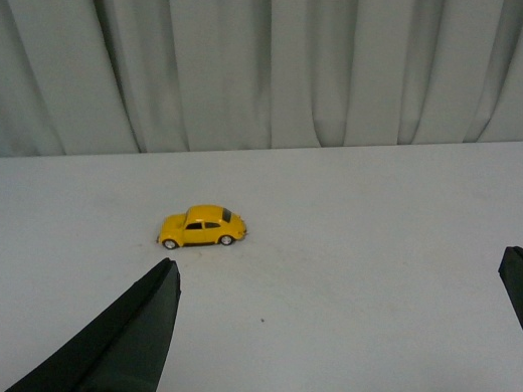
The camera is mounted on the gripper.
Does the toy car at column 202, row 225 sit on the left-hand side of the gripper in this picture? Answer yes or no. Yes.
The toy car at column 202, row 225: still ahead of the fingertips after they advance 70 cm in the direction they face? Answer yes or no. No.
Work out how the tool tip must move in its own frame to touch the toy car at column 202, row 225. 11.1 cm to the left; 21.7 cm down; 29.4 cm forward.
